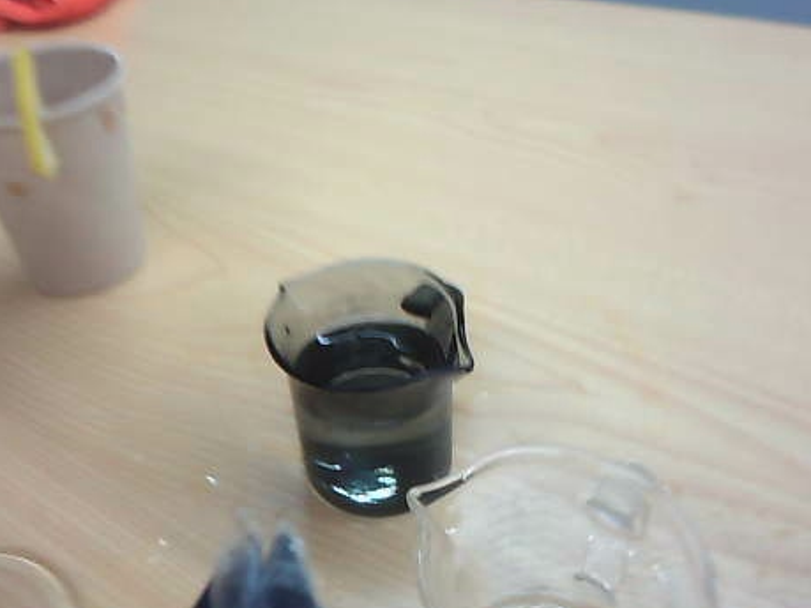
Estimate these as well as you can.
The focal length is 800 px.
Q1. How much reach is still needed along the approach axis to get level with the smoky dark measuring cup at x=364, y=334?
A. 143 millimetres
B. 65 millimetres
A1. A. 143 millimetres

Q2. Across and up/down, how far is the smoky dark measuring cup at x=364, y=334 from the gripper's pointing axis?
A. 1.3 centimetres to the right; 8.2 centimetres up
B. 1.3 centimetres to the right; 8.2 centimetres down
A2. B. 1.3 centimetres to the right; 8.2 centimetres down

